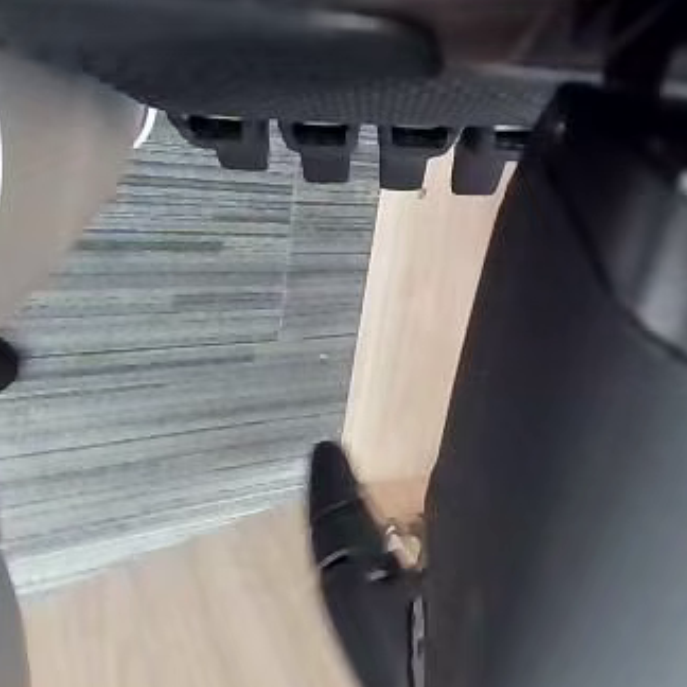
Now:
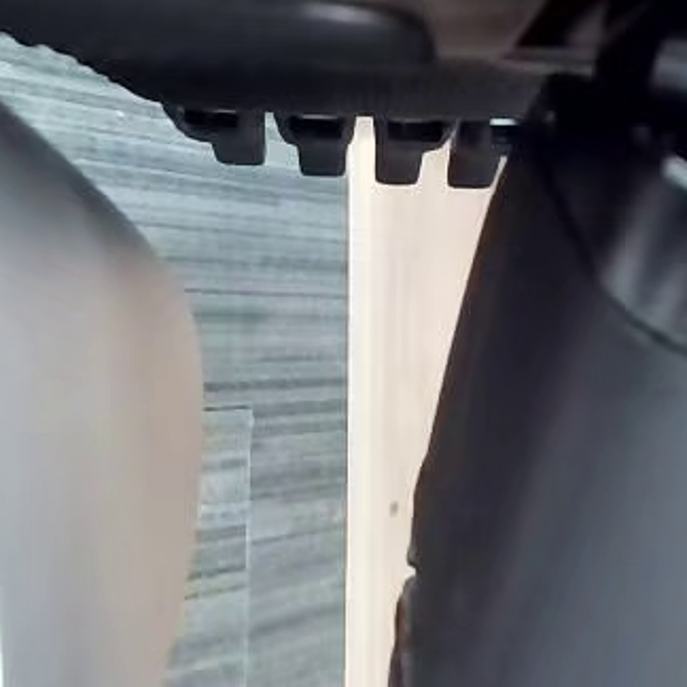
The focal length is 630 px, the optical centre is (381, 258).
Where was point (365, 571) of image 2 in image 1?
[391, 242]
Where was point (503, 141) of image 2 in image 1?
on the gripper
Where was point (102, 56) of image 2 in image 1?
on the gripper
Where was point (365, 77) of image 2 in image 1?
on the gripper
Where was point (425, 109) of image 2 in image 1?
on the gripper
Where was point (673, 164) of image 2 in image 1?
on the gripper
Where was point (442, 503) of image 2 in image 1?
on the gripper
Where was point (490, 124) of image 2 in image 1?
on the gripper
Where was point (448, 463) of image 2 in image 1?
on the gripper
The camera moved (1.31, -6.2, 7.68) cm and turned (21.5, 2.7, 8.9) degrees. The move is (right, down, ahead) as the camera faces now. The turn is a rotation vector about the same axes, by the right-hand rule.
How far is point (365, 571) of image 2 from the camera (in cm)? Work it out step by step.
In image 1: (391, 242)
Lens distortion: small
Without the rotation = (391, 242) rotated by (-21.5, -2.7, -8.9) degrees = (377, 488)
Shift in y = 488 - 571 = -83 px
Pixels from centre = 488 - 258 = 230 px
Depth = (focal length * move down - pixels from centre * move ahead) / shift = (630 * (-6.2) - 230 * 7.68) / (-83) = (-3906 - 1766.4) / (-83) = -5672.4 / (-83) = 68.3 cm
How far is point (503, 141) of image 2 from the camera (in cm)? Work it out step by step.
In image 1: it moves with the camera, so can't triangulate
Estimated depth ≈ 10.4 cm
